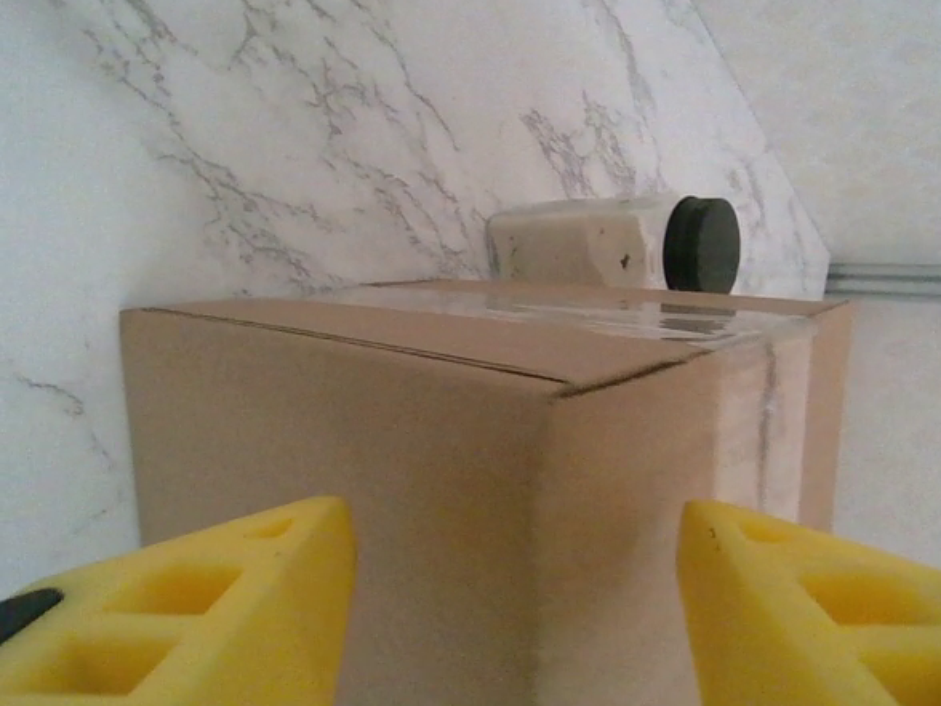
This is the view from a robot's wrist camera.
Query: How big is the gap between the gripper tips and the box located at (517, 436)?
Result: Estimated at 0.7 in.
